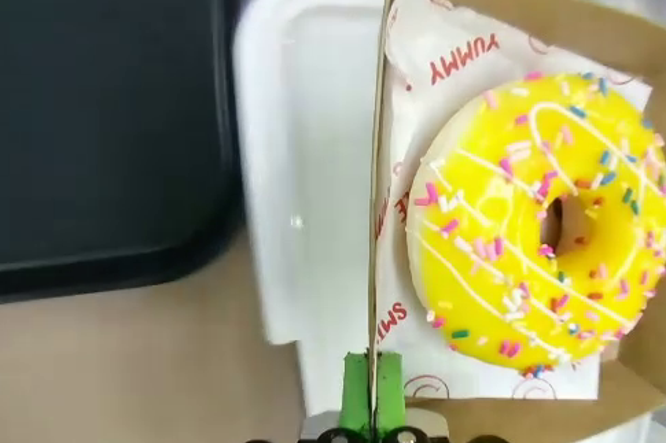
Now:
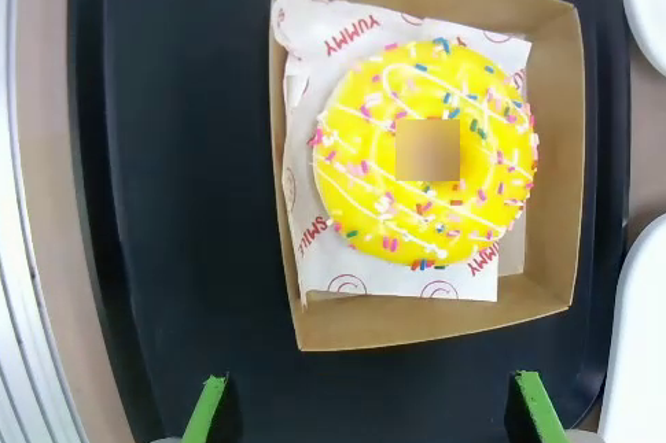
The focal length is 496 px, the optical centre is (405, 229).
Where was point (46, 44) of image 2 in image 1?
out of view
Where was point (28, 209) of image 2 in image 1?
out of view
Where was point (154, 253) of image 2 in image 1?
out of view
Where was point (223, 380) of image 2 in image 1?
on the gripper
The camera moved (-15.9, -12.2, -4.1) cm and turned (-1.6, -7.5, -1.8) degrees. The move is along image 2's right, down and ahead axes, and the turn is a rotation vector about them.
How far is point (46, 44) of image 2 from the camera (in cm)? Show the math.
In image 1: out of view, so can't triangulate
Estimated depth ≈ 16.8 cm
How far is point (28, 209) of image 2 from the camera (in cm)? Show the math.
In image 1: out of view, so can't triangulate
Estimated depth ≈ 18.0 cm
